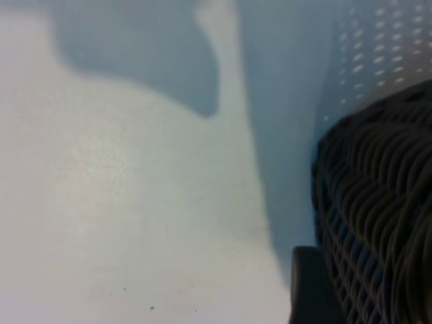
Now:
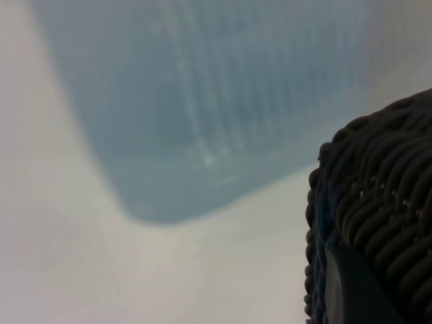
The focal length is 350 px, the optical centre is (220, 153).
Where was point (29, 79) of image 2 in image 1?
out of view
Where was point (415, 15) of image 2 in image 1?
out of view
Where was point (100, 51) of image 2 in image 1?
out of view
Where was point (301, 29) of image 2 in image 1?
out of view
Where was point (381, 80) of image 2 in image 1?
out of view
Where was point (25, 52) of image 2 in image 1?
out of view
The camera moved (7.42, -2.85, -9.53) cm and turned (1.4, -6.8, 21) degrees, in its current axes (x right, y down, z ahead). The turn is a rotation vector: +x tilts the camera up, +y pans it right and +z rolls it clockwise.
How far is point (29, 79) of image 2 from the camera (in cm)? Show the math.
Match in image 1: out of view, so can't triangulate
Depth ≈ 18.6 cm
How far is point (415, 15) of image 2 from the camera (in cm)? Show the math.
Match in image 1: out of view, so can't triangulate
Depth ≈ 19.7 cm
